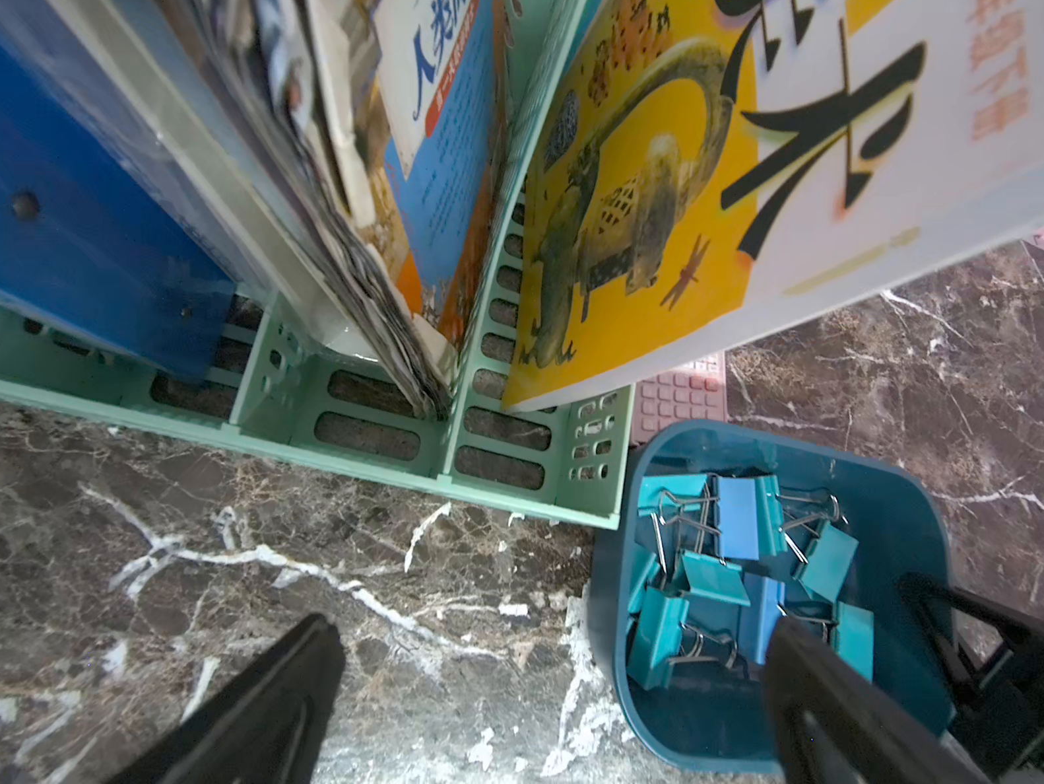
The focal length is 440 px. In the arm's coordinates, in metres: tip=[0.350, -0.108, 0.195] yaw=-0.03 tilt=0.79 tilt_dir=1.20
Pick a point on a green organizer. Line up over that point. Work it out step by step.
Green organizer: pixel (24, 364)
Where the gripper would land: (448, 561)
Error right in the image ≈ -0.168 m
Error up in the image ≈ 0.076 m
Image right, in the arm's axes = (cos(yaw), sin(yaw)) = (cos(-0.03), sin(-0.03)) = (1.000, -0.030)
Image up, in the arm's axes = (-sin(yaw), cos(yaw)) = (0.030, 1.000)
Move = error right · image right + error up · image up = -0.168 · (1.000, -0.030) + 0.076 · (0.030, 1.000) = (-0.166, 0.081) m
Goal = tip + move = (0.350, -0.108) + (-0.166, 0.081) = (0.184, -0.027) m
Distance to move = √((-0.166)² + 0.081²) = 0.185 m
Lined up already (within 0.02 m)? 0.185 ≥ 0.02, so no
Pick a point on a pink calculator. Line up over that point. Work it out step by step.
Pink calculator: pixel (684, 394)
Where the gripper would land: (448, 561)
Error right in the image ≈ 0.157 m
Error up in the image ≈ 0.102 m
Image right, in the arm's axes = (cos(yaw), sin(yaw)) = (cos(-0.03), sin(-0.03)) = (1.000, -0.030)
Image up, in the arm's axes = (-sin(yaw), cos(yaw)) = (0.030, 1.000)
Move = error right · image right + error up · image up = 0.157 · (1.000, -0.030) + 0.102 · (0.030, 1.000) = (0.160, 0.097) m
Goal = tip + move = (0.350, -0.108) + (0.160, 0.097) = (0.510, -0.011) m
Distance to move = √(0.160² + 0.097²) = 0.187 m
Lined up already (within 0.02 m)? 0.187 ≥ 0.02, so no
